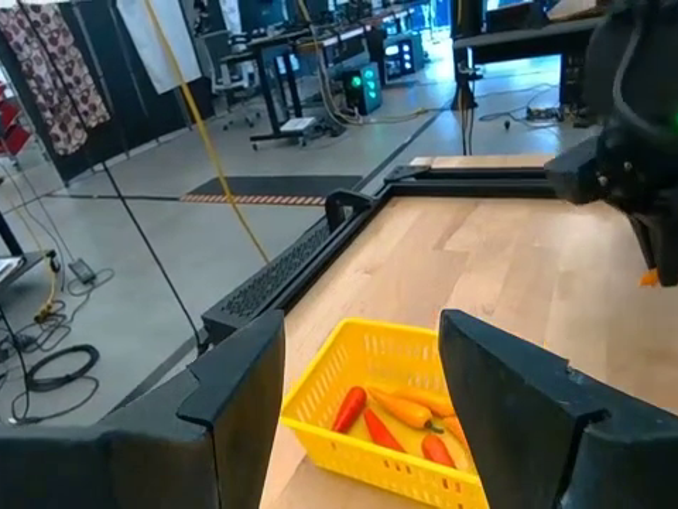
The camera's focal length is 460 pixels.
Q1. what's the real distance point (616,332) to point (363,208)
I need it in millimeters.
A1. 366 mm.

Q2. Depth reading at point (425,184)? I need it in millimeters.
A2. 706 mm.

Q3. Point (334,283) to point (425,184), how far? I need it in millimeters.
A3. 260 mm.

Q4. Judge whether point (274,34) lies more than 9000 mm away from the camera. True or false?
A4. False.

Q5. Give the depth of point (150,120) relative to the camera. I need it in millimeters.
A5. 5219 mm.

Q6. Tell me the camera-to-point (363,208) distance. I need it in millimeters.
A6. 667 mm.

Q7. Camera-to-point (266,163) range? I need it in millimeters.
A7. 3998 mm.

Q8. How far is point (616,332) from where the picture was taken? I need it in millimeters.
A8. 387 mm.

